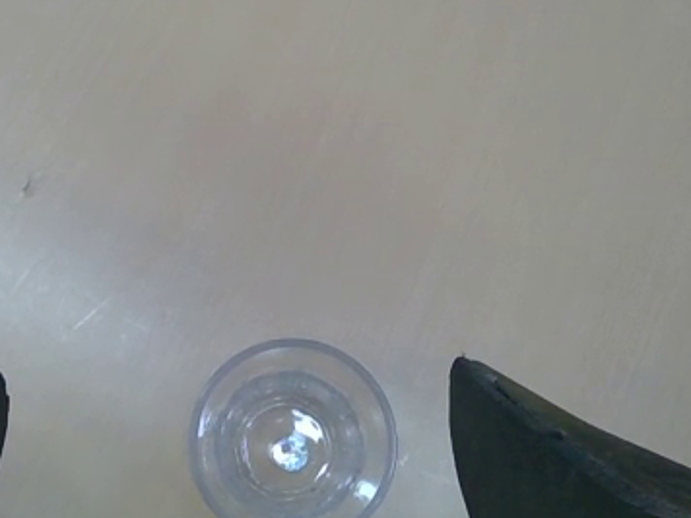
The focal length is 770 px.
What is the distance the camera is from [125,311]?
304 mm

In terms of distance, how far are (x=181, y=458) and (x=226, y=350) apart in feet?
0.151

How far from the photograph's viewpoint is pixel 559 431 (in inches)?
4.19

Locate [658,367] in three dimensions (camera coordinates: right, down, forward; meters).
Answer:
(0.124, 0.044, 0.320)

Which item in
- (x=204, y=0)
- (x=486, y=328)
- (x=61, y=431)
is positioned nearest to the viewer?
(x=61, y=431)

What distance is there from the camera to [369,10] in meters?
0.352

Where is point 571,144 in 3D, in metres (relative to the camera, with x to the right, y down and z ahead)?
(0.095, -0.049, 0.343)

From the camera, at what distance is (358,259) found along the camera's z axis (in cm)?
32.0

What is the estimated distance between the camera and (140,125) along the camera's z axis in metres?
0.326

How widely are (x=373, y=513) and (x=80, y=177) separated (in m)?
0.182

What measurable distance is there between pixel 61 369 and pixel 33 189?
0.258 ft

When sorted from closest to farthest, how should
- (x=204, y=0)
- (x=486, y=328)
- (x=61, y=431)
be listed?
1. (x=61, y=431)
2. (x=486, y=328)
3. (x=204, y=0)

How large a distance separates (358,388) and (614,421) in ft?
0.332

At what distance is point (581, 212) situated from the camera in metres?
0.335

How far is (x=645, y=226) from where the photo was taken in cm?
33.6

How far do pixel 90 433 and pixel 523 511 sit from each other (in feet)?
0.722

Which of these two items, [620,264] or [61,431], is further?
[620,264]

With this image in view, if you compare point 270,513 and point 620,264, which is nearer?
point 270,513

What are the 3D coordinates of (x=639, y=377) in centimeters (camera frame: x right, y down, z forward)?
(11.6, 4.7, 31.8)

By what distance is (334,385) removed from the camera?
30.4 cm

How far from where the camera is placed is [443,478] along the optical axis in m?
0.300

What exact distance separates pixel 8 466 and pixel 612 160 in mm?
279

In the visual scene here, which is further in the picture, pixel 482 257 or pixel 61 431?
pixel 482 257
